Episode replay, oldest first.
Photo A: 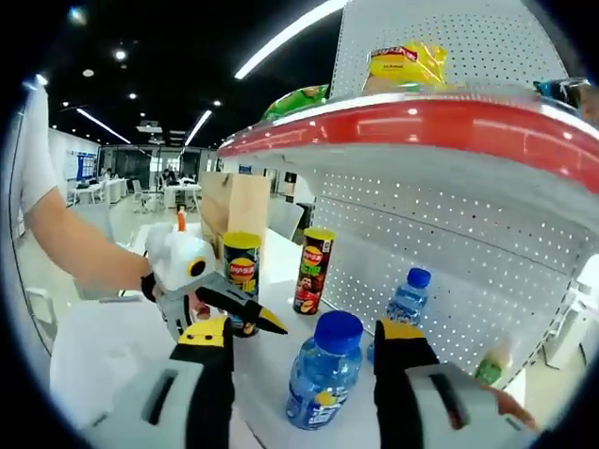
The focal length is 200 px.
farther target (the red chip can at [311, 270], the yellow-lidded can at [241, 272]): The red chip can
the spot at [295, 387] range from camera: 15.2 cm
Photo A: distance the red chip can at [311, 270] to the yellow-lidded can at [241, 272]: 17.2 cm
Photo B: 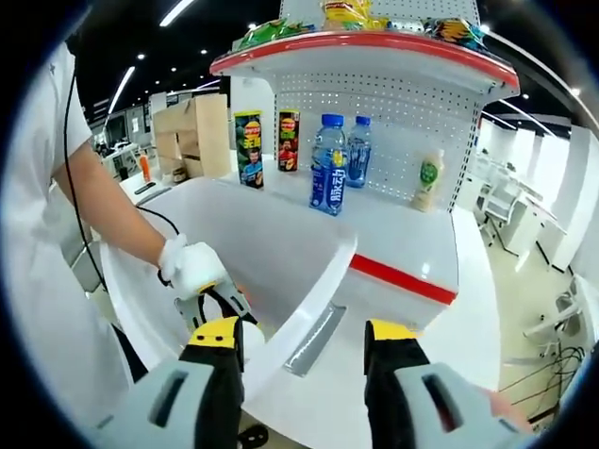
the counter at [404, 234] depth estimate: 37.5 cm
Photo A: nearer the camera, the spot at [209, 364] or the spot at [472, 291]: The spot at [209, 364]
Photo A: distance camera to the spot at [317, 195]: 58.4 cm
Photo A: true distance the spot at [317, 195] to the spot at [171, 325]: 50.2 cm
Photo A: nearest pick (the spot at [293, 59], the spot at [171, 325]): The spot at [171, 325]
